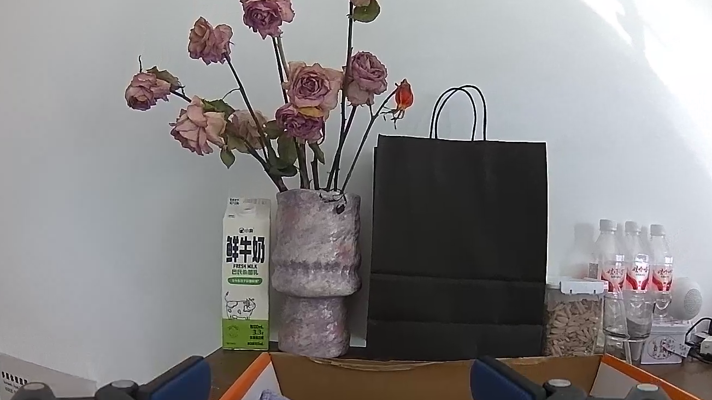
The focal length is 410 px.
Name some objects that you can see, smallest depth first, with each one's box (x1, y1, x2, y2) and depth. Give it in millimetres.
- dried pink rose: [284, 62, 343, 116]; 457 mm
- dried pink rose: [170, 97, 226, 155]; 462 mm
- dried pink rose: [275, 104, 325, 142]; 475 mm
- dried pink rose: [346, 51, 387, 105]; 477 mm
- dried pink rose: [188, 17, 233, 64]; 481 mm
- dried pink rose: [125, 71, 172, 111]; 496 mm
- clear plastic jar: [543, 278, 607, 356]; 527 mm
- white round speaker: [668, 277, 703, 321]; 538 mm
- black paper bag: [367, 86, 548, 360]; 546 mm
- stone flower vase: [271, 189, 361, 358]; 555 mm
- clear plastic bottle: [649, 224, 673, 320]; 572 mm
- clear plastic bottle: [624, 221, 651, 292]; 576 mm
- clear plastic bottle: [592, 219, 627, 293]; 580 mm
- dried pink rose: [226, 110, 268, 150]; 581 mm
- milk carton: [222, 198, 271, 351]; 595 mm

